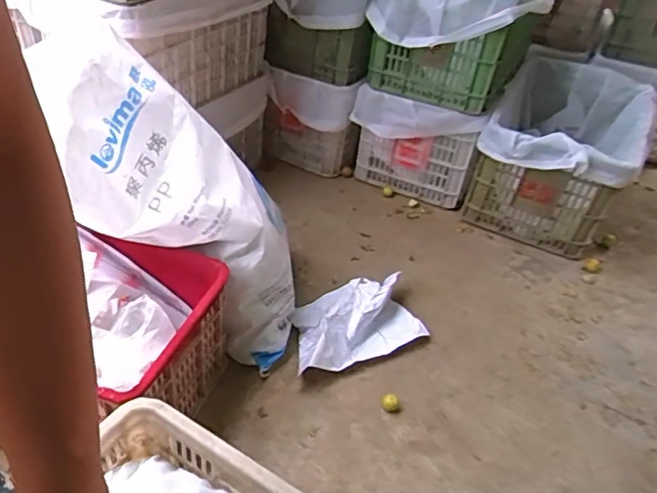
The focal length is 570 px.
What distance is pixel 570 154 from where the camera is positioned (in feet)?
5.003

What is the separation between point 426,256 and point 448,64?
53.3 cm

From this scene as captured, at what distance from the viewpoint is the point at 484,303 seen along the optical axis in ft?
5.063

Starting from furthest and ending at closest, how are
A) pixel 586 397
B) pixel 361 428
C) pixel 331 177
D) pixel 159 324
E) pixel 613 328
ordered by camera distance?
pixel 331 177, pixel 613 328, pixel 586 397, pixel 361 428, pixel 159 324

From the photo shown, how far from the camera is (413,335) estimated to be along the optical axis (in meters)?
1.382

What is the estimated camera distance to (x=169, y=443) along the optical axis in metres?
0.681

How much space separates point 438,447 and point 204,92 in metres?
1.042

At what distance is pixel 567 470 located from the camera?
3.848 feet

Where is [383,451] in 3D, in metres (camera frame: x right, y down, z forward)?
(0.103, 0.399, 1.142)

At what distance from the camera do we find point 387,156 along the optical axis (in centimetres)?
181.4

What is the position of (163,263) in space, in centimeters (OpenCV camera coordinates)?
(-34.7, 3.7, 116.2)

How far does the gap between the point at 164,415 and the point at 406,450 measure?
648 millimetres

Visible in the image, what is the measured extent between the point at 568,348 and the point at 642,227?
66.1 cm

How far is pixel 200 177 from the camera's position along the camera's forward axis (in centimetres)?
107.9

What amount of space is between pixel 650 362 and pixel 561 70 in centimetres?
94.8

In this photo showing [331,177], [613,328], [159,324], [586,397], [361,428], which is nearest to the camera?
[159,324]

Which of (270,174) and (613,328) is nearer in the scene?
(613,328)

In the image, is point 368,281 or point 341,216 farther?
point 341,216

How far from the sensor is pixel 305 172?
1.936m

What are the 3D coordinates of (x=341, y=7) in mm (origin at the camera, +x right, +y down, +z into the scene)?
(31, -659, 1586)

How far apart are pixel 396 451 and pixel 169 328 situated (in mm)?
513

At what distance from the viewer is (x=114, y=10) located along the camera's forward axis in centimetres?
120.2

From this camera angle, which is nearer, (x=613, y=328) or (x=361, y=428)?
(x=361, y=428)
